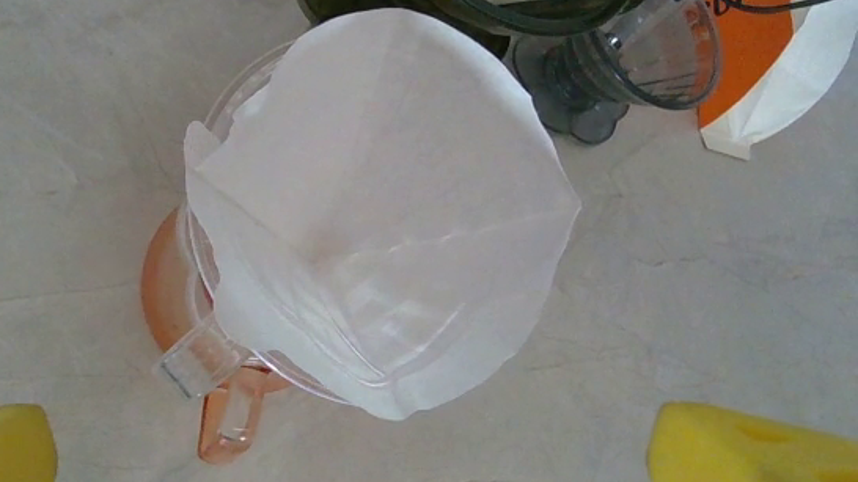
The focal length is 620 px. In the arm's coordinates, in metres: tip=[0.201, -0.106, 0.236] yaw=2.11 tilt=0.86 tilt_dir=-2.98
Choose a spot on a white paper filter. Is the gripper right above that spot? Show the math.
White paper filter: pixel (384, 211)
Going straight down, the gripper lands at: (163, 421)
Gap right in the picture ≈ 0.045 m
Gap up in the picture ≈ 0.065 m
Picture right, in the arm's axes = (cos(yaw), sin(yaw)) = (cos(2.11), sin(2.11)) = (-0.513, 0.858)
Picture up, in the arm's axes = (-sin(yaw), cos(yaw)) = (-0.858, -0.513)
Move = gap right × picture right + gap up × picture up = 0.045 × (-0.513, 0.858) + 0.065 × (-0.858, -0.513) = (-0.079, 0.005) m
New position = tip + move = (0.201, -0.106) + (-0.079, 0.005) = (0.122, -0.101) m
Distance to move = √((-0.079)² + 0.005²) = 0.079 m
Lined up (within 0.02 m)? 0.079 ≥ 0.02, so no
